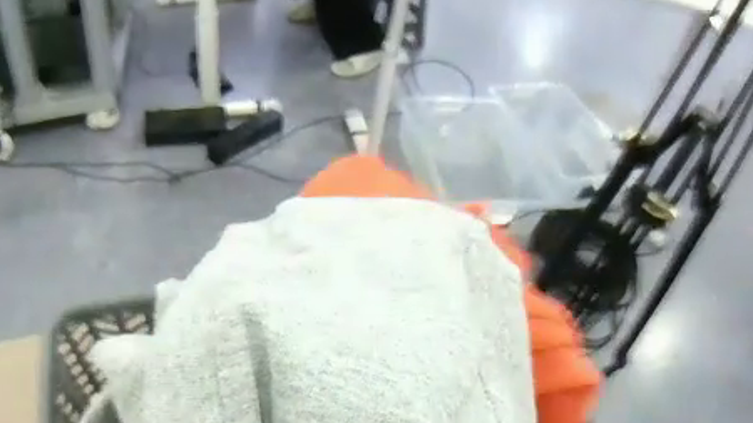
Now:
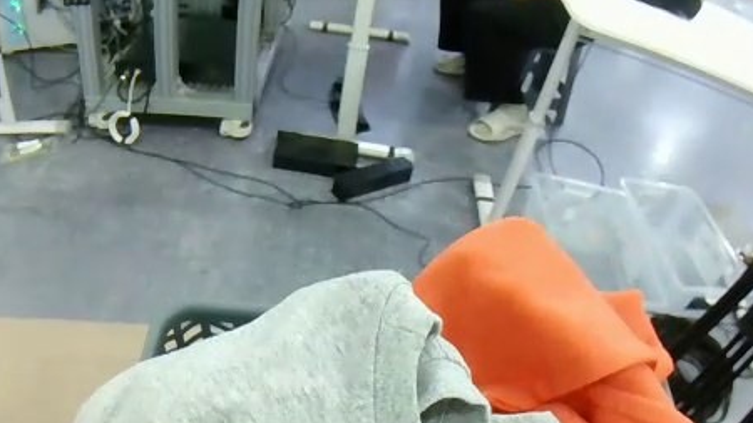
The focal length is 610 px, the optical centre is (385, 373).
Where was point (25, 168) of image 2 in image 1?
out of view
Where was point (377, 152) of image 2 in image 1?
[245, 110]
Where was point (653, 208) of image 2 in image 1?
[526, 109]
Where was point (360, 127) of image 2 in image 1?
[224, 90]
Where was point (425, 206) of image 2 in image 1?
[303, 152]
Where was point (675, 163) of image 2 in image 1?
[542, 62]
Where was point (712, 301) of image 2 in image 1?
[597, 188]
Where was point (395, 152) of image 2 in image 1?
[263, 106]
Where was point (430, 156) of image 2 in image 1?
[298, 102]
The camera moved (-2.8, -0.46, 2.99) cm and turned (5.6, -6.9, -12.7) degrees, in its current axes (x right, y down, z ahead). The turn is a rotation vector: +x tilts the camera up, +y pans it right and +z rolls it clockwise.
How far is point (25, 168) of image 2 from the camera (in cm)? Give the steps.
Same point in image 1: out of view, so can't triangulate
Depth ≈ 174.3 cm
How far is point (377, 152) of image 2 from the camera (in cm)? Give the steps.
Same point in image 1: (245, 110)
Lens distortion: too large to triangulate
Depth ≈ 196.7 cm
